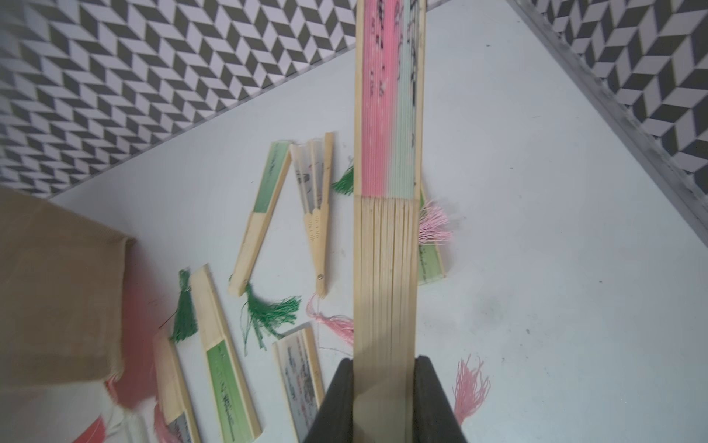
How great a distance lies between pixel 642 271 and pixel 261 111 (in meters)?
0.520

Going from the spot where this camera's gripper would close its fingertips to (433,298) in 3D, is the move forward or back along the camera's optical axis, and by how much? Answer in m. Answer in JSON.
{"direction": "forward", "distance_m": 0.158}

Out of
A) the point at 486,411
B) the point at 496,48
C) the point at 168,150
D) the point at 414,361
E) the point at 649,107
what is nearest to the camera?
the point at 414,361

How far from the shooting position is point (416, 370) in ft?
0.272

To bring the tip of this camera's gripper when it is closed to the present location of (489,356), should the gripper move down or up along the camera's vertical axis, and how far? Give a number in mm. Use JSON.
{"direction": "down", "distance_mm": 59}

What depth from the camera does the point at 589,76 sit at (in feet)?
1.022

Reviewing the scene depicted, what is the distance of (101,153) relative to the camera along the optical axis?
0.481 m

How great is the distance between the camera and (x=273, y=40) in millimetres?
405

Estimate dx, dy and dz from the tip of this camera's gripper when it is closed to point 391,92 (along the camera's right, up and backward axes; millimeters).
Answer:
(7, 95, 7)

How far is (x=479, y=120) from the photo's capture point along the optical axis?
0.318 meters

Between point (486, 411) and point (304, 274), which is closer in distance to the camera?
point (486, 411)

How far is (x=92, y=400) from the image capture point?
1.009ft

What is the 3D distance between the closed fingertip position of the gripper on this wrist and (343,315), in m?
0.178

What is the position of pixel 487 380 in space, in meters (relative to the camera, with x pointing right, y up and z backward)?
(0.114, -0.127, -0.219)

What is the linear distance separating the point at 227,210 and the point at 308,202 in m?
0.133

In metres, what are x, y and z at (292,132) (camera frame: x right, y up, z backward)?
(-0.104, 0.138, -0.392)

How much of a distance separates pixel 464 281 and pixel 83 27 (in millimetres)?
564

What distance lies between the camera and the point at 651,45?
0.251 m

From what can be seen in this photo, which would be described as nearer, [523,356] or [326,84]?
[523,356]

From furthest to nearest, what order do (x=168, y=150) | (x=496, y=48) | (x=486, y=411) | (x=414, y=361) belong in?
(x=168, y=150), (x=496, y=48), (x=486, y=411), (x=414, y=361)

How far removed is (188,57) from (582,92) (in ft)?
1.841

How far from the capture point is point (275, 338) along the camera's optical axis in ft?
0.915

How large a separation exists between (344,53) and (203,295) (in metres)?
0.411

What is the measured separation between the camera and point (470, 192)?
0.284 m

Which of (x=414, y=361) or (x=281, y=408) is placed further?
(x=281, y=408)

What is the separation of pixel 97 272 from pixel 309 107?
34.9 centimetres

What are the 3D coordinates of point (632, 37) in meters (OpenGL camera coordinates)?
(0.288, 0.185, -0.260)
